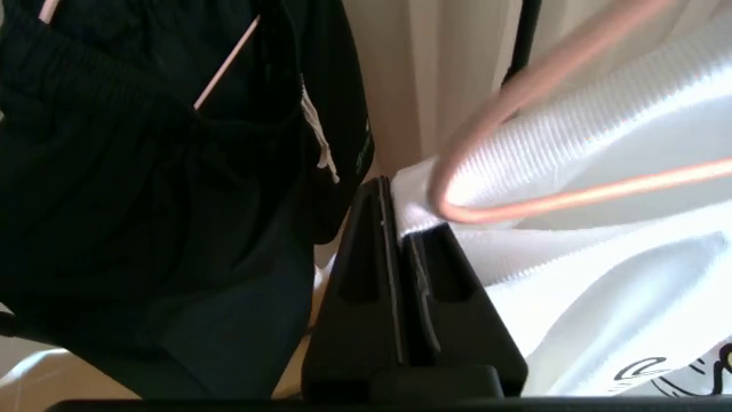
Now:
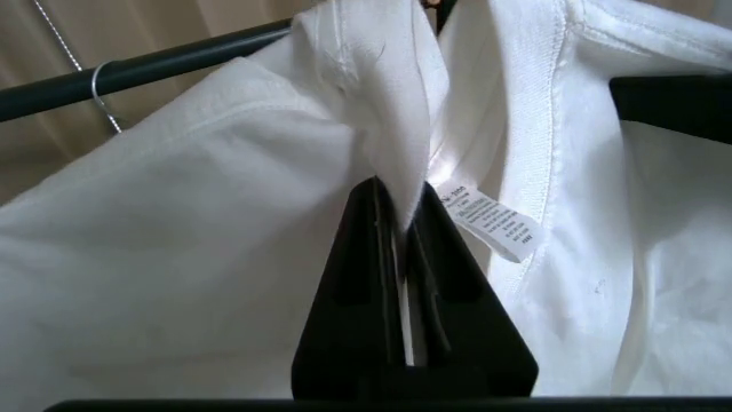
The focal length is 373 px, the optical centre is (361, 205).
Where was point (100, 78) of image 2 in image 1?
out of view
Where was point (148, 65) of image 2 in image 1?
out of view
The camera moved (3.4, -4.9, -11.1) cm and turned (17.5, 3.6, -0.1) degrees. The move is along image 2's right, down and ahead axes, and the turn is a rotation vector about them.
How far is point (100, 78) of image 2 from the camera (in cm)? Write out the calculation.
Same point in image 1: out of view, so can't triangulate
Estimated depth ≈ 24.2 cm
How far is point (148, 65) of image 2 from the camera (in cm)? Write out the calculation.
Same point in image 1: out of view, so can't triangulate
Estimated depth ≈ 24.5 cm
